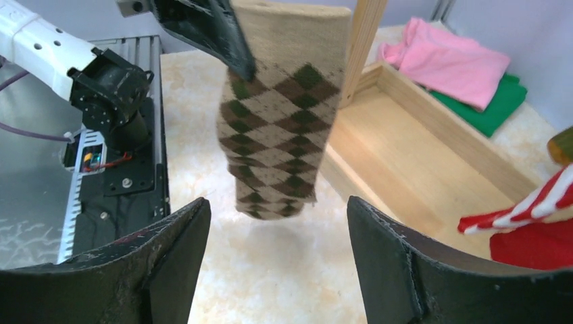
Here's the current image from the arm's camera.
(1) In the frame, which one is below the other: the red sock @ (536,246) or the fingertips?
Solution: The red sock @ (536,246).
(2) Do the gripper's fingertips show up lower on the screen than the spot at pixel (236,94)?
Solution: Yes.
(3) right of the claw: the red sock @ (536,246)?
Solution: Yes.
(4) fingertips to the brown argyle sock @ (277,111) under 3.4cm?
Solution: No.
